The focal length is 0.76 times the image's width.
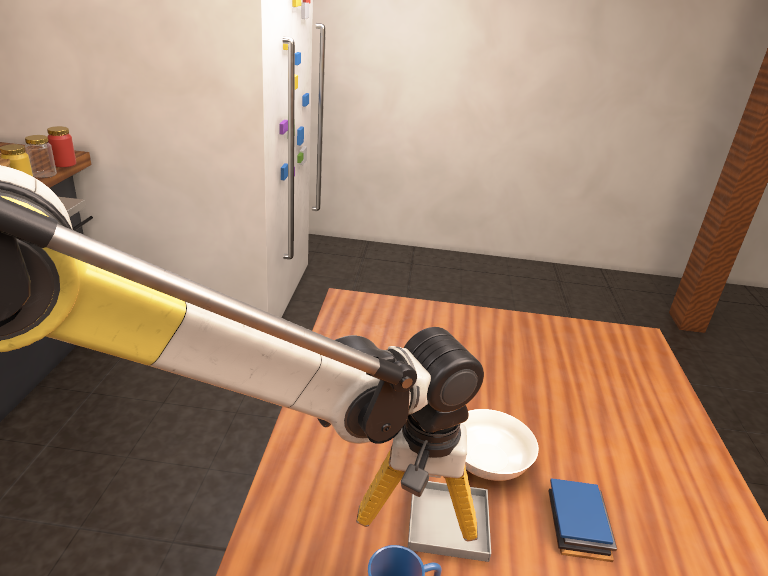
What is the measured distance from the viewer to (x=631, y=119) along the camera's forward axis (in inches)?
143.04

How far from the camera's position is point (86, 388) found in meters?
2.618

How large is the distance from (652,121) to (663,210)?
609 millimetres

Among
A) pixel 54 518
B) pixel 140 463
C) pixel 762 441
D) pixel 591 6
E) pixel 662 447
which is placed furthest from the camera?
pixel 591 6

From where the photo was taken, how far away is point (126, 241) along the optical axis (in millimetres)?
2818

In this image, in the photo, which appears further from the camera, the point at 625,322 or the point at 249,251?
the point at 625,322

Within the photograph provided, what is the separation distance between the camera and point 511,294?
369.5 cm

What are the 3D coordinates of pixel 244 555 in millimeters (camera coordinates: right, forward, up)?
(-230, 966, -441)

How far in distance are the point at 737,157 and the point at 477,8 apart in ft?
5.426

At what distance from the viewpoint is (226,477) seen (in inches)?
88.32

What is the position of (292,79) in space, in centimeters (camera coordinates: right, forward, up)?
(-38.8, 248.6, 88.5)

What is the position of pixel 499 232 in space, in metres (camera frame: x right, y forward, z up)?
(0.805, 4.084, 0.387)

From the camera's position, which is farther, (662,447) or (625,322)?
(625,322)

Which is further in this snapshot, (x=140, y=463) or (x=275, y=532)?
(x=140, y=463)

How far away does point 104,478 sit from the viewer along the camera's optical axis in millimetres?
2193

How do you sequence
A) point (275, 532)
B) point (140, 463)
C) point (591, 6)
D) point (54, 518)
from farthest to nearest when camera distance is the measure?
point (591, 6) > point (140, 463) > point (54, 518) > point (275, 532)

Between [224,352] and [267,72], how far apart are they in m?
2.207

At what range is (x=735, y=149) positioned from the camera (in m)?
3.088

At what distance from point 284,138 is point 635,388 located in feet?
6.640

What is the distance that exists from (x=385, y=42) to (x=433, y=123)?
22.55 inches

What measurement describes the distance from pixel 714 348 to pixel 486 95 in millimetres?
2008

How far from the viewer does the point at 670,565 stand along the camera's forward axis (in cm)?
101.5

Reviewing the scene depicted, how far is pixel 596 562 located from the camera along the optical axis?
1.008m
